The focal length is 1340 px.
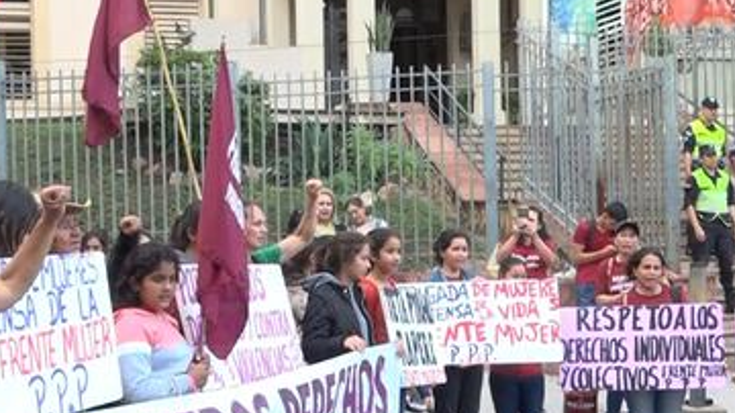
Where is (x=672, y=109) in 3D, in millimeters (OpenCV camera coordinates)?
(3079, -977, 13486)

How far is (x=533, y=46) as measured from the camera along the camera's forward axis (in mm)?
14514

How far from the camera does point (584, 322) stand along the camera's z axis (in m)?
8.49

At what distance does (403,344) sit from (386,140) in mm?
5450

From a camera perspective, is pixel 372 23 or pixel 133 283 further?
pixel 372 23

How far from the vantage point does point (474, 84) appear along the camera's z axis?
1353 cm

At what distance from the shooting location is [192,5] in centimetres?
2738

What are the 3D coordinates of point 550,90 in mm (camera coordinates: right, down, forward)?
(1913, -1206, 13998)

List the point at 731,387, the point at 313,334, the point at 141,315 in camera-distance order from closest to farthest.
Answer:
the point at 141,315
the point at 313,334
the point at 731,387

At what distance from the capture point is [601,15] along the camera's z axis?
24.7 meters

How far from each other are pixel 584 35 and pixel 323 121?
3.26 meters

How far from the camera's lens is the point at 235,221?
19.7 feet

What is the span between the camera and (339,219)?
43.1 ft

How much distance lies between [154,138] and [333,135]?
6.22ft

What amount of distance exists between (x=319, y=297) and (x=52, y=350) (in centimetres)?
140

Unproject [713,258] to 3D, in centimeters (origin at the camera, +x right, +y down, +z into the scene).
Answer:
(372, 56, 1434)

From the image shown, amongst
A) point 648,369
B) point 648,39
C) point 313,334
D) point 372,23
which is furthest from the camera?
point 372,23

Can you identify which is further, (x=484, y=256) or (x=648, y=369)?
(x=484, y=256)

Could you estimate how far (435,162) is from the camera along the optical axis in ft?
43.2

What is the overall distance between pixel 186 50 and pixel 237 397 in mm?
15454

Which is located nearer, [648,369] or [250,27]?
[648,369]

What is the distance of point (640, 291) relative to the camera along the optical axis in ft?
28.0

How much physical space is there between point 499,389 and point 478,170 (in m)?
5.19
